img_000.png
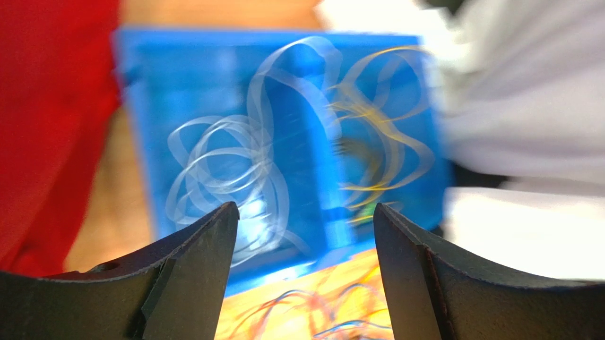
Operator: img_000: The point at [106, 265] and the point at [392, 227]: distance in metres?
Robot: approximately 0.091 m
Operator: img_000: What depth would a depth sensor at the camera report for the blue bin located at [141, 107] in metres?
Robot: approximately 0.225 m
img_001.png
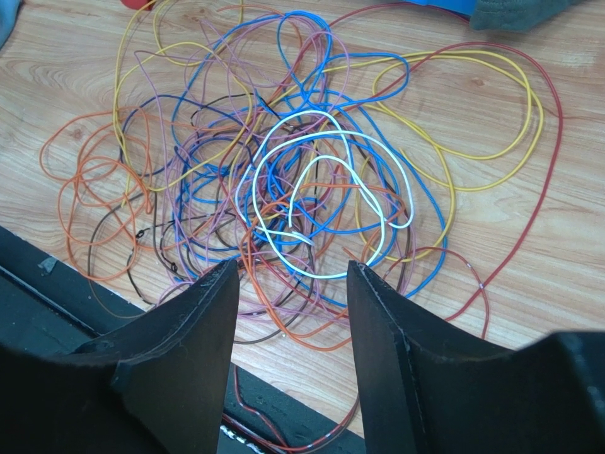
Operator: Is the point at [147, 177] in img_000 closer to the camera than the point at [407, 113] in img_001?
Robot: yes
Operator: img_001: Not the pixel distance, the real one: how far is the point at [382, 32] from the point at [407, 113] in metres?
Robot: approximately 0.081 m
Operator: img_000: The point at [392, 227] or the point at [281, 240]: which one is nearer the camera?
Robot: the point at [392, 227]
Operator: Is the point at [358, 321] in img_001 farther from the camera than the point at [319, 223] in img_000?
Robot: no
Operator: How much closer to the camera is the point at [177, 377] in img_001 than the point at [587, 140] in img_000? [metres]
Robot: 0.153 m
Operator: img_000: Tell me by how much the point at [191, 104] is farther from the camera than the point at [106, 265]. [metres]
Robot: approximately 0.266 m
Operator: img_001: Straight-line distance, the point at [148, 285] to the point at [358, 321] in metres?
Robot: approximately 0.254 m
